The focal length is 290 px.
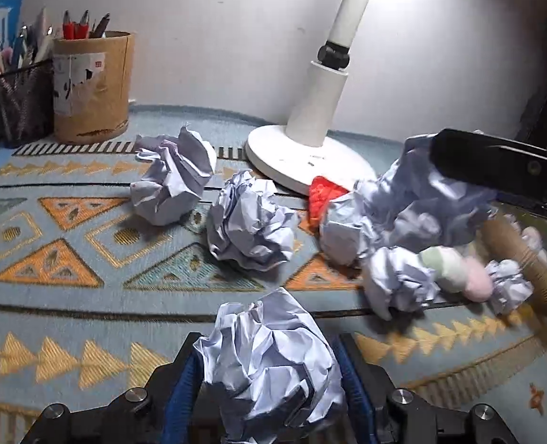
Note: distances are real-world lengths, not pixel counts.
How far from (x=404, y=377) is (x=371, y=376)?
4.03 inches

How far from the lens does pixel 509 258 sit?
251 millimetres

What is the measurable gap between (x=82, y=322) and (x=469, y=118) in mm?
627

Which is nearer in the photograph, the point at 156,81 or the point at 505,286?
the point at 505,286

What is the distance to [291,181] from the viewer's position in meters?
0.276

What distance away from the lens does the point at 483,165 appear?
0.079 m

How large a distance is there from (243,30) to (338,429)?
0.406 meters

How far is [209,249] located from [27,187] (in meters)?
0.186

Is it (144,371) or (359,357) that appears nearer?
(359,357)

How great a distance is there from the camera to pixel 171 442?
0.196ft

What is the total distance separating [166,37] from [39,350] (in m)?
0.354

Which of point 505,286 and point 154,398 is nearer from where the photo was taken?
point 154,398

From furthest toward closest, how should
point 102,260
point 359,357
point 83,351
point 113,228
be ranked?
point 113,228, point 102,260, point 83,351, point 359,357

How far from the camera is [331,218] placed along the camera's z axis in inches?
8.26

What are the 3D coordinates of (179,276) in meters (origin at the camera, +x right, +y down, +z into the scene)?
(-0.058, 0.033, 0.173)

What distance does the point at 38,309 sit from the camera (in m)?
0.123

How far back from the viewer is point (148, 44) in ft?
0.968

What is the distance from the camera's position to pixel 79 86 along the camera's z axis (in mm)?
225

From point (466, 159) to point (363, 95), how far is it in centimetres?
36.3

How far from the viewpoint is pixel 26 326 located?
112 millimetres

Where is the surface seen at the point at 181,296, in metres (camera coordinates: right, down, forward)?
(-0.054, 0.043, 0.162)

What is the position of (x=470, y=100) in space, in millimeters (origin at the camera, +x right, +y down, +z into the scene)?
(360, -239, 418)

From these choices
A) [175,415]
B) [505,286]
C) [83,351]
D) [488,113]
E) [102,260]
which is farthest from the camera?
[488,113]
